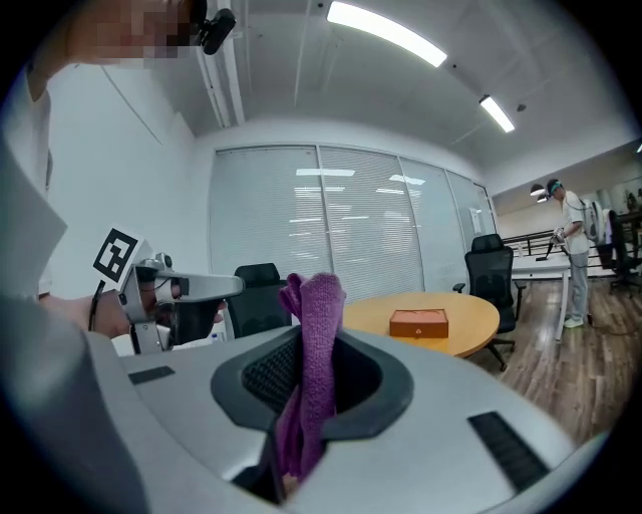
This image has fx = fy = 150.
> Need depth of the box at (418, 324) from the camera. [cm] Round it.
About 54 centimetres.
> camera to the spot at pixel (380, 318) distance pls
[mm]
About 830 millimetres.
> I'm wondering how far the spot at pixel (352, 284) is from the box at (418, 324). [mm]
About 919 millimetres.
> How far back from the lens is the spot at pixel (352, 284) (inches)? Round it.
About 57 inches.
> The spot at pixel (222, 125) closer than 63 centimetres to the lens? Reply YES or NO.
NO.
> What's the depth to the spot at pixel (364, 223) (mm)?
About 1544 millimetres.
